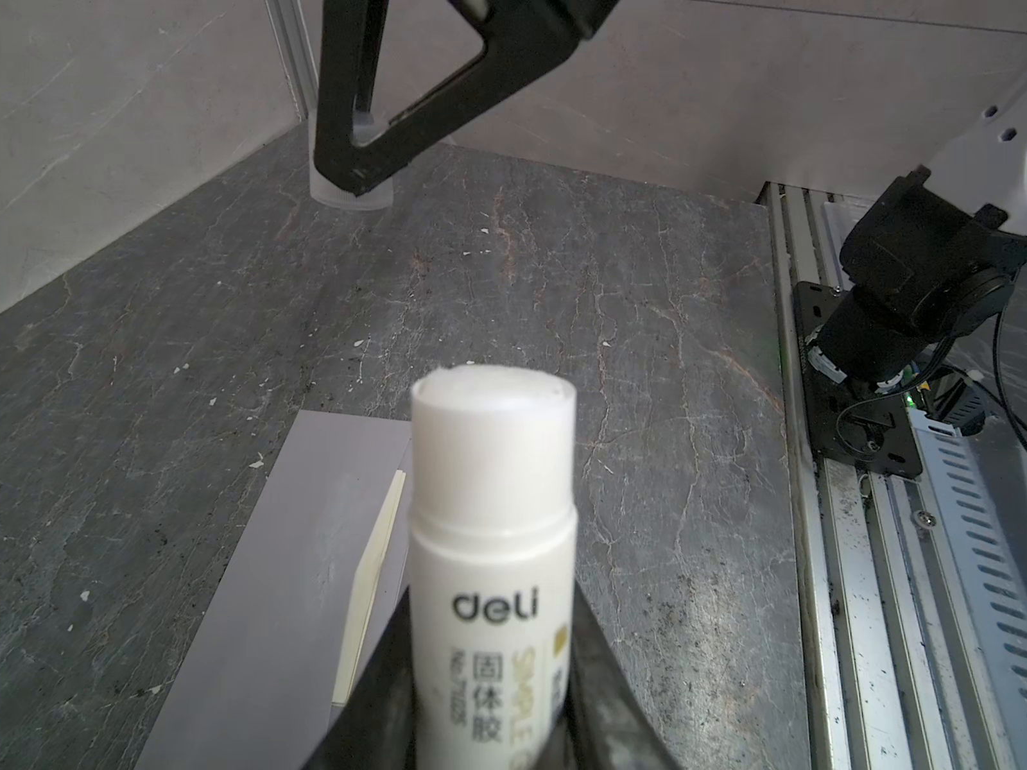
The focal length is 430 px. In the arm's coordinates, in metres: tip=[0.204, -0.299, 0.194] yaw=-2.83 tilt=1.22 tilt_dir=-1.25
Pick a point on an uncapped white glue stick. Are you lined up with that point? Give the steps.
Uncapped white glue stick: at (492, 508)
Spot straight below the gripper: (489, 613)
Gap right in the picture ≈ 0.002 m
Gap up in the picture ≈ -0.004 m
Picture right, in the arm's axes = (cos(yaw), sin(yaw)) = (cos(-2.83), sin(-2.83)) = (-0.952, -0.307)
Picture up, in the arm's axes = (-sin(yaw), cos(yaw)) = (0.307, -0.952)
Move = gap right × picture right + gap up × picture up = 0.002 × (-0.952, -0.307) + (-0.004) × (0.307, -0.952) = (-0.003, 0.003) m
Target = tip + move = (0.204, -0.299) + (-0.003, 0.003) = (0.201, -0.296) m
Distance to move = √((-0.003)² + 0.003²) = 0.004 m
Lined up (within 0.02 m)? 0.004 < 0.02, so yes
